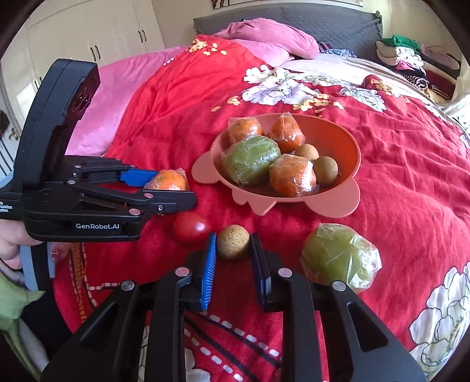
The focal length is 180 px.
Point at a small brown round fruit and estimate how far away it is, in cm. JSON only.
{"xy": [233, 241], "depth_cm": 11.2}
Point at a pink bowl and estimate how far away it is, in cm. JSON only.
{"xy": [349, 137], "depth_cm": 15.0}
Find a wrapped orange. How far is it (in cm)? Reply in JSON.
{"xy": [170, 180], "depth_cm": 15.7}
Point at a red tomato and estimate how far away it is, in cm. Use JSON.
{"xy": [191, 226], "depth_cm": 12.9}
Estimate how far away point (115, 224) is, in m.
0.085
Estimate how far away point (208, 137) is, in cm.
22.1
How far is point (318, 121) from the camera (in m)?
0.181
